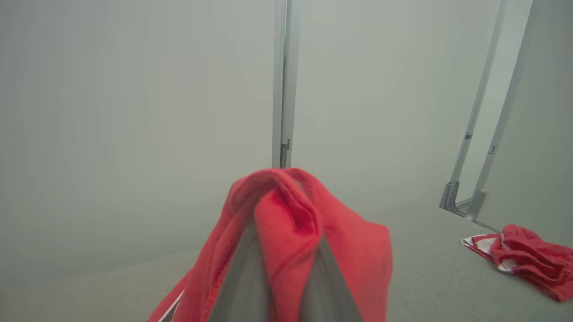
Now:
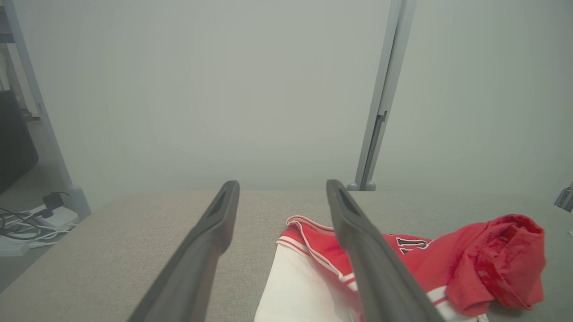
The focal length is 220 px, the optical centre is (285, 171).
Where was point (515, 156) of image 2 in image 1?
[406, 164]
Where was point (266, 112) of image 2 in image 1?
[149, 155]
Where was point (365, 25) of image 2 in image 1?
[251, 54]
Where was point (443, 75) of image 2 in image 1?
[335, 101]
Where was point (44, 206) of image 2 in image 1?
out of view
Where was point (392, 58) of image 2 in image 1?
[285, 87]
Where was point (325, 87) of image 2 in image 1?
[219, 121]
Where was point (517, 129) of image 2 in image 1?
[403, 141]
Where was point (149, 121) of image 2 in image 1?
out of view
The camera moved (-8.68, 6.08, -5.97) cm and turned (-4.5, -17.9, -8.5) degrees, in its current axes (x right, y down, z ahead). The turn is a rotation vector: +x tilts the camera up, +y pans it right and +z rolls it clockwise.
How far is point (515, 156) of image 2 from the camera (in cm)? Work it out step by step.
In image 1: (406, 164)
Lens distortion: too large to triangulate
Estimated depth ~ 82.4 cm
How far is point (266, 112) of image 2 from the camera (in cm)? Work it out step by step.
In image 1: (149, 155)
Lens distortion: small
With the camera's turn undone = (149, 155) rotated by (4.5, 17.9, 8.5) degrees = (234, 127)
Parallax in x = 234 - 266 = -32 px
Pixels from centre = 234 - 285 = -51 px
Depth = (focal length * move right - pixels from centre * move ahead) / parallax = (220 * (-8.68) - (-51) * (-5.97)) / (-32) = (-1909.6 - 304.47) / (-32) = -2214.07 / (-32) = 69.2 cm
